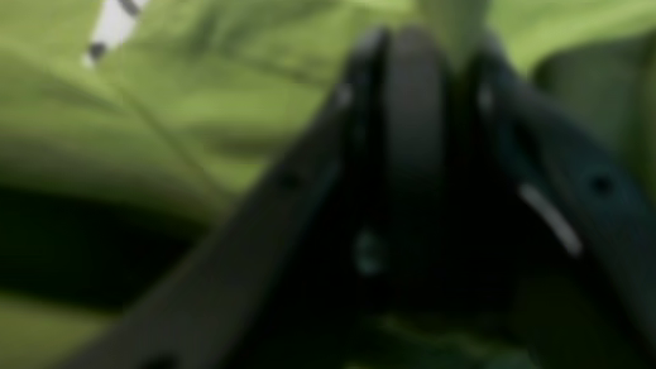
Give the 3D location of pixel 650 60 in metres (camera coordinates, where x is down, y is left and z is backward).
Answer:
(-0.027, -0.071, -0.141)

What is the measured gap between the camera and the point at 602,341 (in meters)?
0.068

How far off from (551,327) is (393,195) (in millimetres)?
28

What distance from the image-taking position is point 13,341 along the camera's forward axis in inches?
6.06

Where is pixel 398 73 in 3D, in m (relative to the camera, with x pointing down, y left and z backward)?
(-0.016, -0.011, -0.099)

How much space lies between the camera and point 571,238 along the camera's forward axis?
7.5 centimetres

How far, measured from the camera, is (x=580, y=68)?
144 millimetres

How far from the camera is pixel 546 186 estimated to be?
82mm

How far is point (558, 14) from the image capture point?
0.155 metres

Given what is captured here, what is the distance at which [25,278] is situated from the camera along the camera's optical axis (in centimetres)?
15.9

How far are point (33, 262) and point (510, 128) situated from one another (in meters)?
0.111

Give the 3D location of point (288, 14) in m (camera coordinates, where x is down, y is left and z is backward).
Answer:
(-0.039, 0.008, -0.161)

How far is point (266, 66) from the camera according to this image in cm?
15.9

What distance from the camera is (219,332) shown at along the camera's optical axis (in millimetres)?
67
